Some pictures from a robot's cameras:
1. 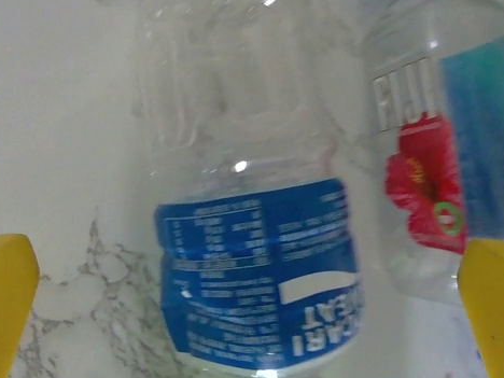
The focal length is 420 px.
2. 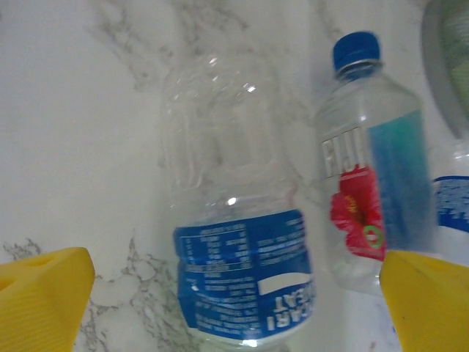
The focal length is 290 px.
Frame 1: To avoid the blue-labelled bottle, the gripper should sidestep left.
